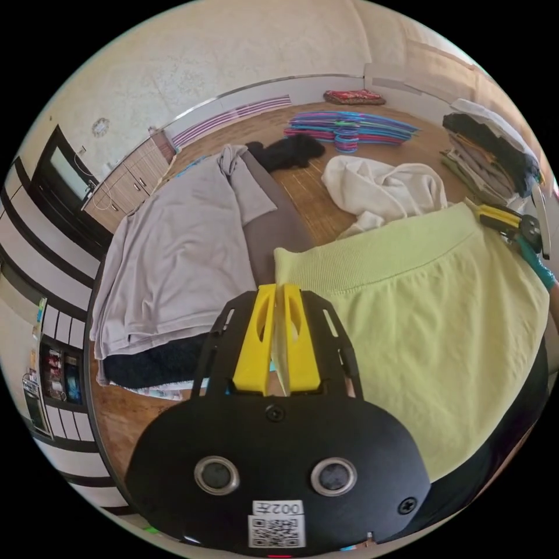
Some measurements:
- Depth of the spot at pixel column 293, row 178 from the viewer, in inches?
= 14.9
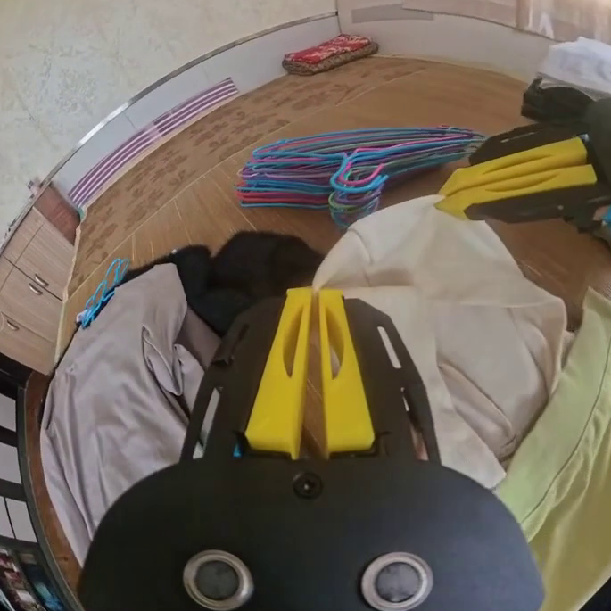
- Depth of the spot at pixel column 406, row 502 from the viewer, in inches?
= 1.7
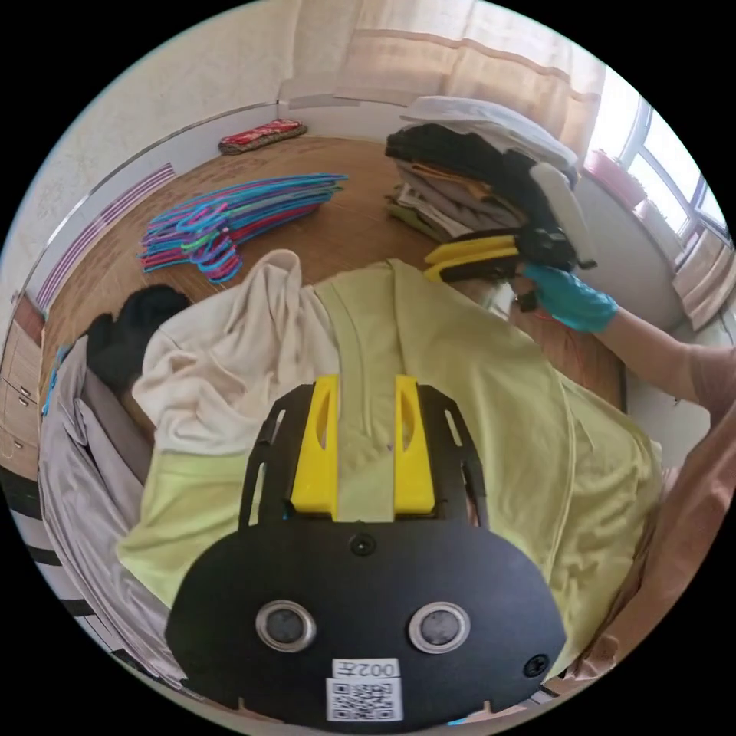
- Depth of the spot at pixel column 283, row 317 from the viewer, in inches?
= 10.7
